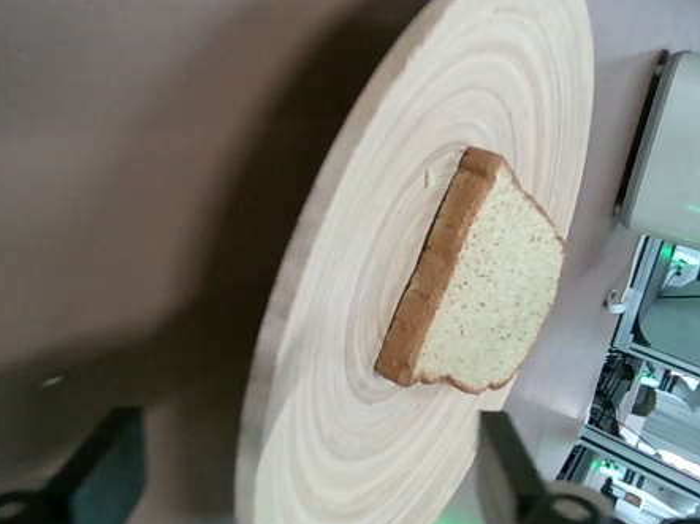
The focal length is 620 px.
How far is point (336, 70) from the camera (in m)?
0.216
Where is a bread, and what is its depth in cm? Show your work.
Location: (490, 284)
Endpoints: (442, 382), (523, 190)
Size in pixels = √((523 - 442)² + (382 - 190)²) = 208 px
True size ≈ 10.4 cm
Depth = focal length × true size / size in pixels = 620 × 10.4 / 208 = 31.0 cm
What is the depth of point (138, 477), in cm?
15.0
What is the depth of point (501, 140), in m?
0.305
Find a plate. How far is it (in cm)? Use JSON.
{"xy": [363, 442], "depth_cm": 28.9}
